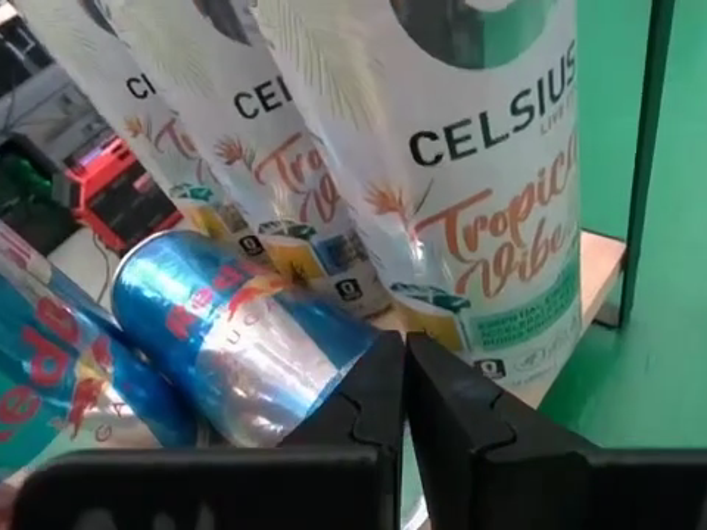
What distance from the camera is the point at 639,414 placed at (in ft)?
0.587

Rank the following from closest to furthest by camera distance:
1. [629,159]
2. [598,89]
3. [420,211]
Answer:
[420,211], [629,159], [598,89]

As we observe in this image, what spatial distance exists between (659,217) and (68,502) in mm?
268

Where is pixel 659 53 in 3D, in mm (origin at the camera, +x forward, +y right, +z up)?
(118, 76, 53)

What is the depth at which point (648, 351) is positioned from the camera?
0.635 feet

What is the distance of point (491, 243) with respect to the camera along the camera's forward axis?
9.7 centimetres

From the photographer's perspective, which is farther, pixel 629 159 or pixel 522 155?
pixel 629 159

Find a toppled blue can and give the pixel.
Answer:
(236, 346)

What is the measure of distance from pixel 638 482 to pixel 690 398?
0.589ft

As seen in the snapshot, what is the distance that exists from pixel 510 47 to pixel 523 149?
0.019 metres

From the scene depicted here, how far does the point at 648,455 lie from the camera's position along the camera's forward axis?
0.035 meters

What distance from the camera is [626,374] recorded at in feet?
0.625

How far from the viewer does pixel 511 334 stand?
11.9 centimetres

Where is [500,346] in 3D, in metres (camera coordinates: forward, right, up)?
(0.121, 0.038, -0.021)

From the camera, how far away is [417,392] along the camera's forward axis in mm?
87

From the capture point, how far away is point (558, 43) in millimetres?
74

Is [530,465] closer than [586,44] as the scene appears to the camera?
Yes

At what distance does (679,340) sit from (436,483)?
0.166 metres
